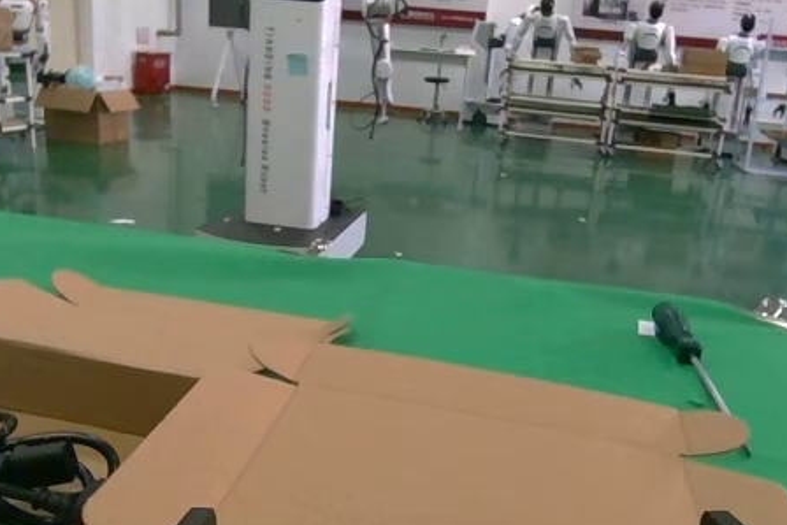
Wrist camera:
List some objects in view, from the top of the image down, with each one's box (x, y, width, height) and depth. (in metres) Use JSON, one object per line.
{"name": "white humanoid robot", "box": [620, 2, 58, 102], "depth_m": 6.138}
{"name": "white humanoid robot", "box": [717, 14, 49, 116], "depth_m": 5.886}
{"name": "brown cardboard box", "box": [680, 47, 47, 30], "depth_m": 6.107}
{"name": "red bin", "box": [134, 51, 36, 44], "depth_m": 6.982}
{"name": "brown cardboard box", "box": [37, 84, 102, 60], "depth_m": 5.130}
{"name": "screwdriver", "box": [652, 302, 79, 112], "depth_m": 0.661}

